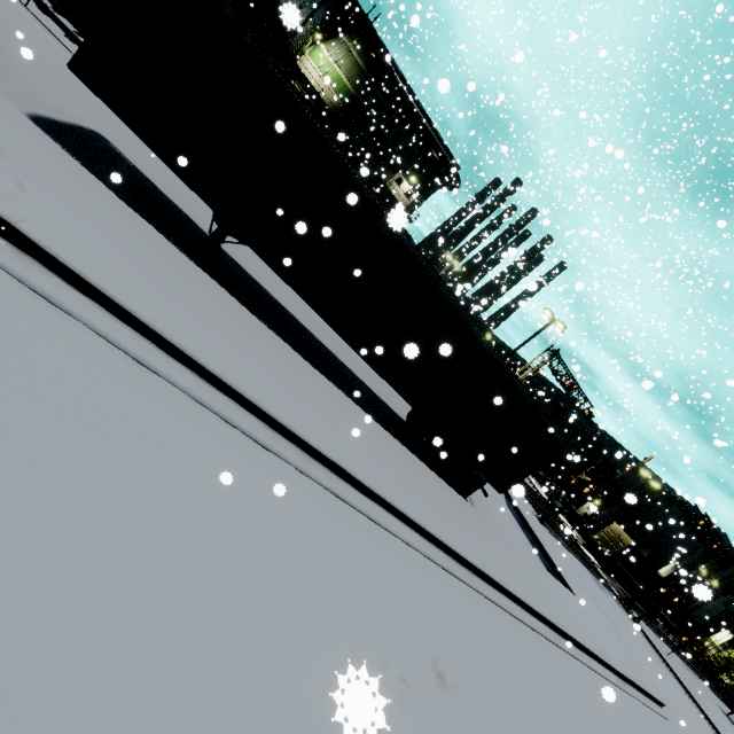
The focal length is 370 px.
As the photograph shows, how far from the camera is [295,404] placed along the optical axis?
6.30 meters

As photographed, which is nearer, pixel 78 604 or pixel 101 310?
pixel 78 604

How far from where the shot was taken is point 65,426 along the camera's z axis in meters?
3.11

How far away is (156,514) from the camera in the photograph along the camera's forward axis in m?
3.23

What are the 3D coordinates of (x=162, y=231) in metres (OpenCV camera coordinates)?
(-4.48, -2.97, 8.02)

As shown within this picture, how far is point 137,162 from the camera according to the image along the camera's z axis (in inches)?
384

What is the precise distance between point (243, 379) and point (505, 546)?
10072 millimetres

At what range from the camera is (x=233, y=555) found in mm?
3572

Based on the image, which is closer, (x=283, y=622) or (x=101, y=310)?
(x=283, y=622)

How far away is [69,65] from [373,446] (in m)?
8.98

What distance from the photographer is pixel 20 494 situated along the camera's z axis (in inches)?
99.9

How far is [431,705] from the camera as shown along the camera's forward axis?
4.36 metres

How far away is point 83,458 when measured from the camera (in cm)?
304

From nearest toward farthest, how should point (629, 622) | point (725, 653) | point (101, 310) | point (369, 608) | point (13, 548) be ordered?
point (13, 548)
point (101, 310)
point (369, 608)
point (629, 622)
point (725, 653)

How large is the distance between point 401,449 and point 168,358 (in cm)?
641

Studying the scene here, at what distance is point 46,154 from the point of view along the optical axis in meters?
5.32

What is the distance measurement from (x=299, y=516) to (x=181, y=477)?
1688 mm

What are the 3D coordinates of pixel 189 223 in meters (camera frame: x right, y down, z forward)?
(-4.74, -3.85, 9.82)

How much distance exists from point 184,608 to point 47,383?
7.39 feet

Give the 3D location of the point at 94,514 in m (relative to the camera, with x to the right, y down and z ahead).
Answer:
(-2.09, 1.13, 2.81)

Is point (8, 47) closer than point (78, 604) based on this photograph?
No

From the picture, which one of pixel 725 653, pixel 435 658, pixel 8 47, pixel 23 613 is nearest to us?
pixel 23 613

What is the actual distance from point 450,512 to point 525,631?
3085 millimetres
